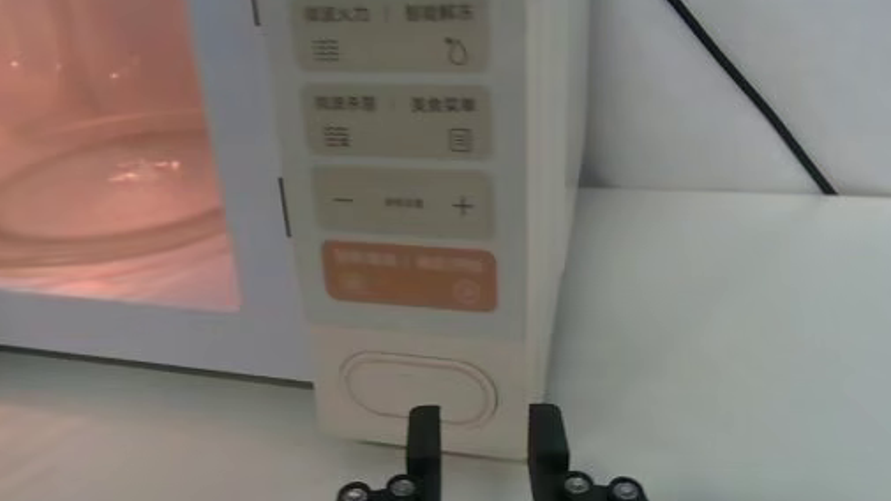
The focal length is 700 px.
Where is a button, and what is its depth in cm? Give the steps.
Location: (406, 201)
Edge pixels: (317, 199), (491, 206)
Apparent size = √((491 - 317)² + (206 - 199)²) = 174 px
Real size ≈ 5.7 cm
Depth = focal length · real size / apparent size = 700 · 5.7 / 174 = 22.9 cm
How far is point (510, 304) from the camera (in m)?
0.225
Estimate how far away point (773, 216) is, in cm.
45.7
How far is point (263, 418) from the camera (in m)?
0.298
